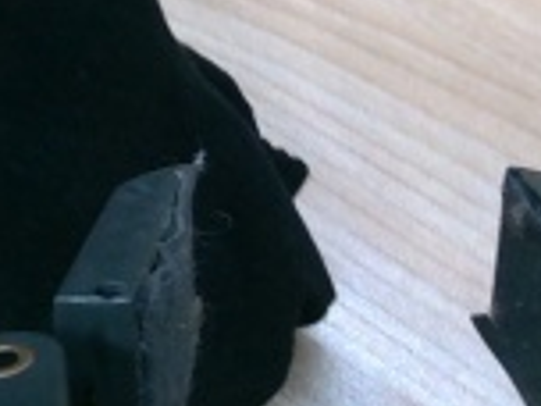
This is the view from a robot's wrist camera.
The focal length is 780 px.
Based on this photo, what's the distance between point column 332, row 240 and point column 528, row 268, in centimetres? 7.6 centimetres
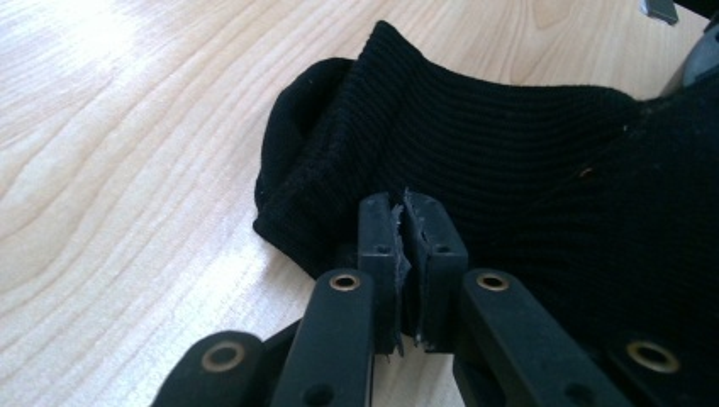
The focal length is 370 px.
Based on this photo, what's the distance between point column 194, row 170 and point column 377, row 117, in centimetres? 6.7 centimetres
